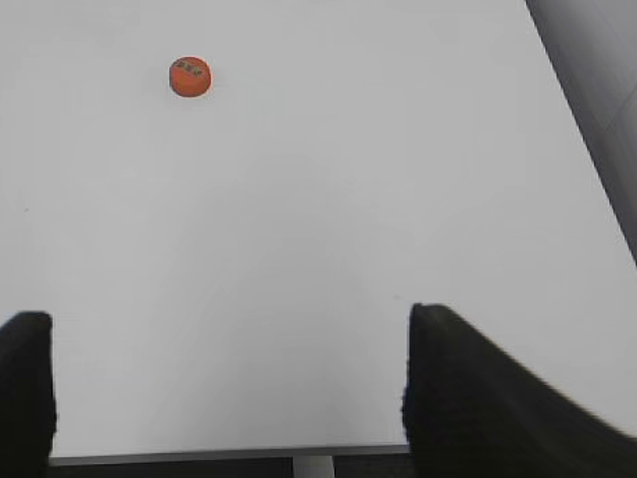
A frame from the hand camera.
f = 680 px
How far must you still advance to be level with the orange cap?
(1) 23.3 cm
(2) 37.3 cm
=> 2
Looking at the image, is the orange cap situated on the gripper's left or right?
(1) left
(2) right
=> 1
